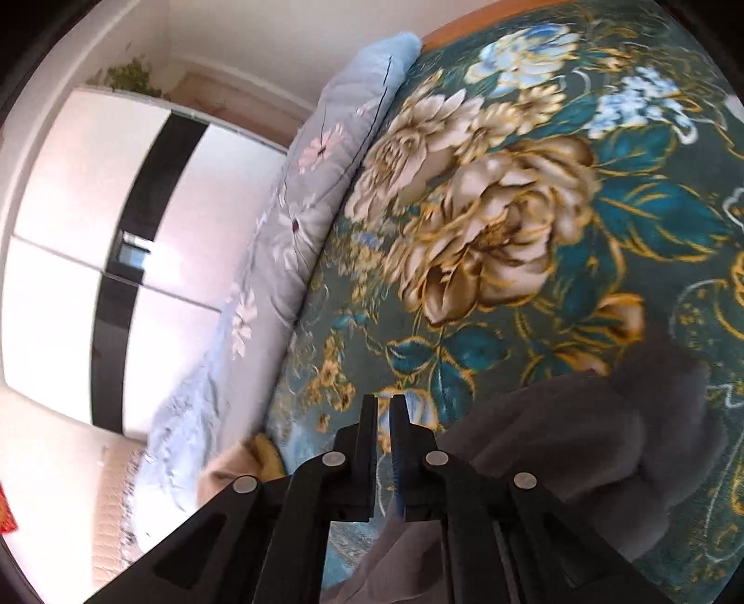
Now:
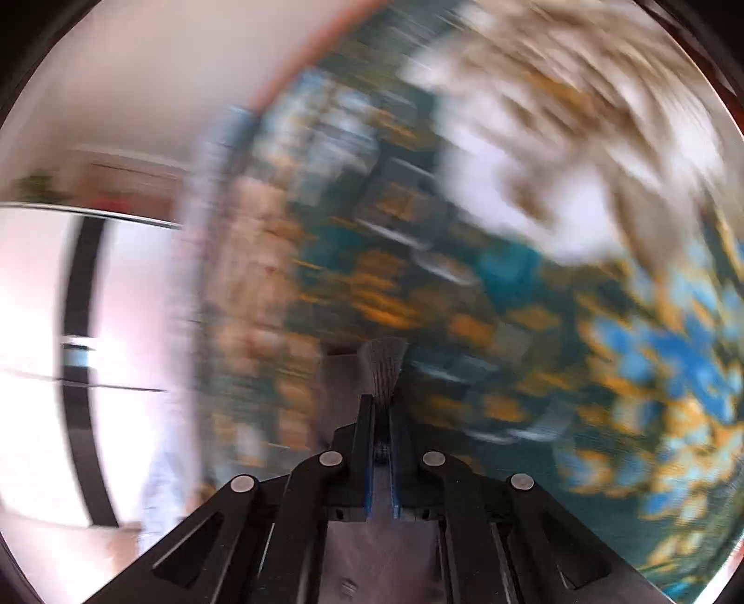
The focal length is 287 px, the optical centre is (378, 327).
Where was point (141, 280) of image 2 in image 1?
[225, 191]
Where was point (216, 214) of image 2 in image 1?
[373, 126]
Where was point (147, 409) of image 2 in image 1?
[191, 324]
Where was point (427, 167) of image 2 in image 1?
out of view
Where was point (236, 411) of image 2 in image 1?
[397, 369]
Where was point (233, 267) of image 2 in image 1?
[425, 179]
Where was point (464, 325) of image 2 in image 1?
out of view
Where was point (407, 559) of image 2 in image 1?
out of view
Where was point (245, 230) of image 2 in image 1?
[460, 142]
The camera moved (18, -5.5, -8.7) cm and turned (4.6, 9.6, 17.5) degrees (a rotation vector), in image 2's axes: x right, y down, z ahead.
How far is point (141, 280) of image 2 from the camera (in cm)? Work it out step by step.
In image 1: (225, 191)
Lens distortion: too large to triangulate
Depth ~ 125.4 cm
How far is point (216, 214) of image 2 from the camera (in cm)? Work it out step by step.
In image 1: (373, 126)
Lens distortion: too large to triangulate
Depth ~ 55.3 cm
